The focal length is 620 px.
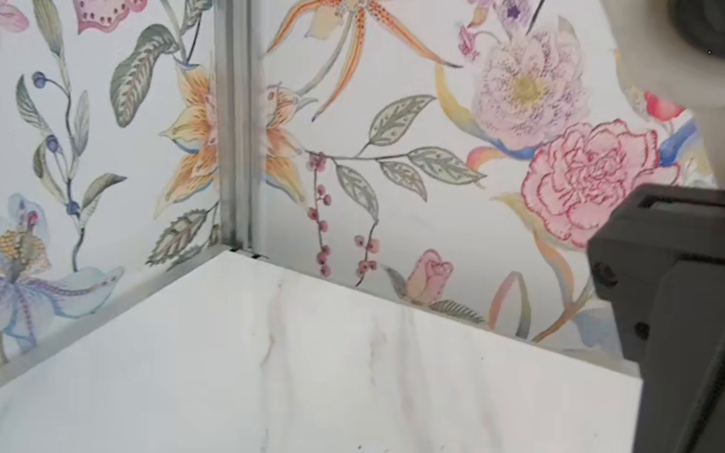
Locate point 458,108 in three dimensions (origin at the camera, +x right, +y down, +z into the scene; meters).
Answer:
(0.107, -0.114, 0.684)

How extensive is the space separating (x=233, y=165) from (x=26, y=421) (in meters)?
0.380

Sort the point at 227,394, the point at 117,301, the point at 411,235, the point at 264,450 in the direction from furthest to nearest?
1. the point at 411,235
2. the point at 117,301
3. the point at 227,394
4. the point at 264,450

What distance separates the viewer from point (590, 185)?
0.644 meters

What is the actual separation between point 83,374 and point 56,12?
0.882 feet

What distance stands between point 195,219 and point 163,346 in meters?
0.220

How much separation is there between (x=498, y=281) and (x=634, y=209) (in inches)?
22.64

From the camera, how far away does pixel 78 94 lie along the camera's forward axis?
1.961 ft

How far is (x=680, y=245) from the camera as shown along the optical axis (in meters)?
0.133

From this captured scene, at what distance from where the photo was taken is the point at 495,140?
67.5 cm

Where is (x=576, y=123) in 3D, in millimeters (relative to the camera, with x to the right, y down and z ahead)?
(222, -98, 634)

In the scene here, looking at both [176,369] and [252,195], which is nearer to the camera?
[176,369]

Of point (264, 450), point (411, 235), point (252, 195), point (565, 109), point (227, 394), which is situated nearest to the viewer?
point (264, 450)

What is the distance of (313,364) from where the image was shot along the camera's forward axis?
575mm

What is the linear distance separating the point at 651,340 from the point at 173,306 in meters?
0.574

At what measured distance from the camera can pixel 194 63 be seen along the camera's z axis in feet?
2.380

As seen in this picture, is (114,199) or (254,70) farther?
(254,70)

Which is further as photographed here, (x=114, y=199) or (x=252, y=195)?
(x=252, y=195)

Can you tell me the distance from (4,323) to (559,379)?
492 mm

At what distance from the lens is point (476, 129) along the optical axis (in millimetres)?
681

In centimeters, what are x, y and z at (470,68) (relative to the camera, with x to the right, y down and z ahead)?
(11.6, -14.9, 66.7)

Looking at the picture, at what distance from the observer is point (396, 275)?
773 millimetres

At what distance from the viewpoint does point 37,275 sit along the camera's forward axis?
59.1 centimetres
